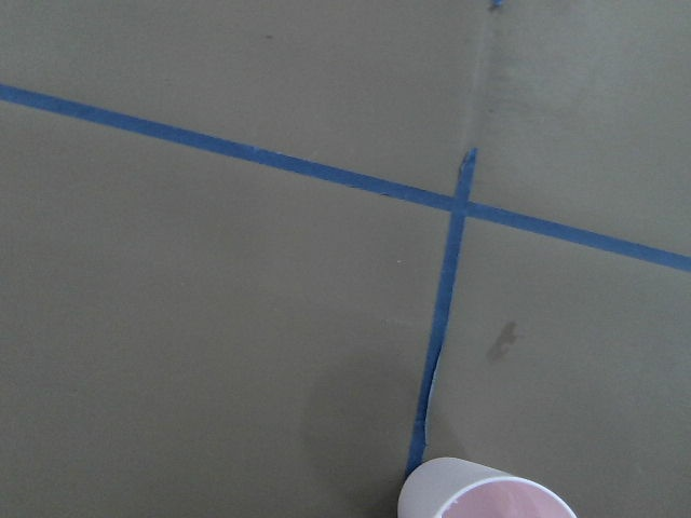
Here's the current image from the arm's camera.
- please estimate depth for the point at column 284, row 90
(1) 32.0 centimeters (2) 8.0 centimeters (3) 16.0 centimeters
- 1
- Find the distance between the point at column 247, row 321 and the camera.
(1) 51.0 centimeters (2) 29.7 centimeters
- 2
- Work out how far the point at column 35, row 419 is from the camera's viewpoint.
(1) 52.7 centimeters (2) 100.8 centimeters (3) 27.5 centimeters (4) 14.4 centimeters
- 3
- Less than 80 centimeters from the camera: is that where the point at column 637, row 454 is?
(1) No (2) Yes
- 2
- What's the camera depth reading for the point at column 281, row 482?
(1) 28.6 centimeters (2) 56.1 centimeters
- 1
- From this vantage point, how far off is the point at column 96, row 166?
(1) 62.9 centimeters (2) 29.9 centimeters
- 2
